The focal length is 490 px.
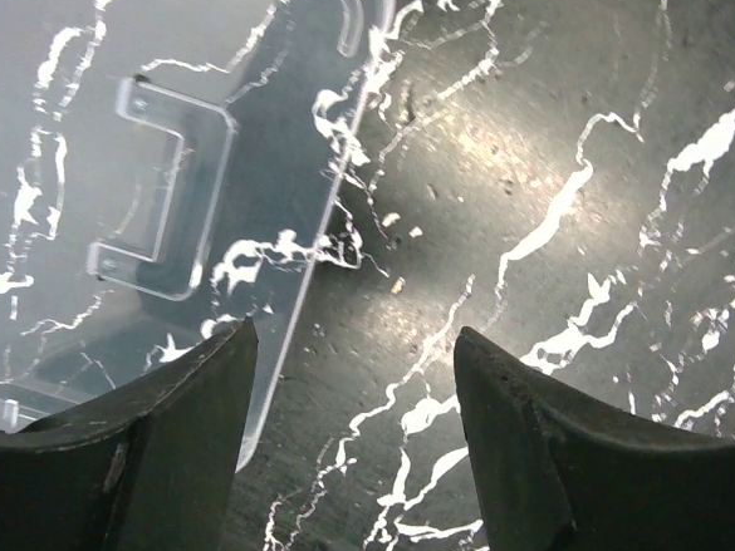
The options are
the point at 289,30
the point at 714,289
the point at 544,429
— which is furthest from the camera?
the point at 714,289

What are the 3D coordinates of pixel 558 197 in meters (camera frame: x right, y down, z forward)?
(0.077, -0.031, 0.199)

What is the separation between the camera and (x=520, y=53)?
0.185 m

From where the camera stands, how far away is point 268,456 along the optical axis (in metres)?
0.232

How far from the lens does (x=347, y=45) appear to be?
184 millimetres

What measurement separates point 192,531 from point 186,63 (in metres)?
0.162

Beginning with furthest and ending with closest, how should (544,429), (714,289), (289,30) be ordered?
(714,289) → (289,30) → (544,429)

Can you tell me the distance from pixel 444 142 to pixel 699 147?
0.330ft

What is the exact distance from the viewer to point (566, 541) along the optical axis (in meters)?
0.071

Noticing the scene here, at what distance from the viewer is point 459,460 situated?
0.762 ft

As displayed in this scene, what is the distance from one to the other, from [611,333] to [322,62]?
0.165m

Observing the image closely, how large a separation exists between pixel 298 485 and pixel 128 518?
178 millimetres

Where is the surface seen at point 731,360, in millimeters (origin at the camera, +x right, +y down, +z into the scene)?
(161, 38, 219)

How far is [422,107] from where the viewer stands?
0.623 feet

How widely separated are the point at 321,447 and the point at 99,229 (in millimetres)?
137

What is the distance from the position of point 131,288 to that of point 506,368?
0.549 feet

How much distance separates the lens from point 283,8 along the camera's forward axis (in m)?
0.180

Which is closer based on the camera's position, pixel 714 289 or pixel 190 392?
pixel 190 392

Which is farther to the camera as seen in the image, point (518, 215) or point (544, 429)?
point (518, 215)

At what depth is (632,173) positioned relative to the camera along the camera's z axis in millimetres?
197

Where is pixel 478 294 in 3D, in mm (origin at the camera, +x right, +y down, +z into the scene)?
(47, 8, 210)

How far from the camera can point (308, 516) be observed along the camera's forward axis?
0.241 metres

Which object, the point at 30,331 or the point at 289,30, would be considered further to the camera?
the point at 30,331
